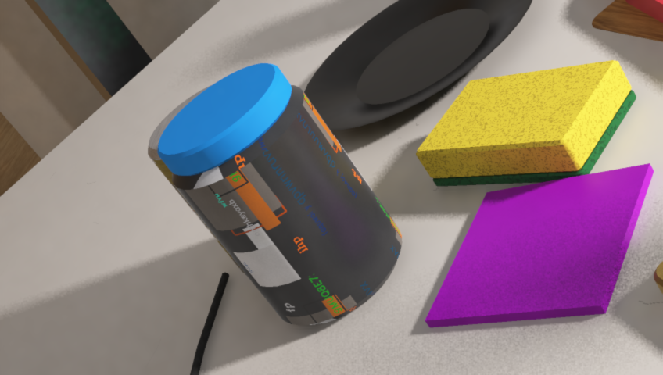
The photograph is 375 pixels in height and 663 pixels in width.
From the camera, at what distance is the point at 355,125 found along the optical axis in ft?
2.406

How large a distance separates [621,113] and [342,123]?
23.2 centimetres

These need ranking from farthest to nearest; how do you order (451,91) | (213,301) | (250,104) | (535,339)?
(451,91) → (213,301) → (250,104) → (535,339)

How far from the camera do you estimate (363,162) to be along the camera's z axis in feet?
2.360

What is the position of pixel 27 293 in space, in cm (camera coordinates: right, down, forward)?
(-25.7, 9.0, 88.0)

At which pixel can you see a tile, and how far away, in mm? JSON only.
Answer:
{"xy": [543, 250], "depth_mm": 520}

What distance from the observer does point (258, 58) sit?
1023 millimetres

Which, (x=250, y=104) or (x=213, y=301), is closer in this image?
(x=250, y=104)

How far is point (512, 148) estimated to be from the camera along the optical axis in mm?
570

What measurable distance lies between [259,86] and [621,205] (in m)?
0.195

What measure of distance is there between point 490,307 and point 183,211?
0.379 meters

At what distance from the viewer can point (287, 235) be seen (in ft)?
1.806

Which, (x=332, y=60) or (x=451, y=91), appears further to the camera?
(x=332, y=60)

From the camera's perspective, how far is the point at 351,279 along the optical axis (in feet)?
1.866

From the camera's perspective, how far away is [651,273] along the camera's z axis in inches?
18.56

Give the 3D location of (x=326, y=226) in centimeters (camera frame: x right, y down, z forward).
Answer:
(-0.3, 2.1, 55.5)

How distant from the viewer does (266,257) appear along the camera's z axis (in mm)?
560

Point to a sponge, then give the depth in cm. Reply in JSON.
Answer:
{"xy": [528, 126], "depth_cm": 57.5}

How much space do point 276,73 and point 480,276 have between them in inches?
5.93
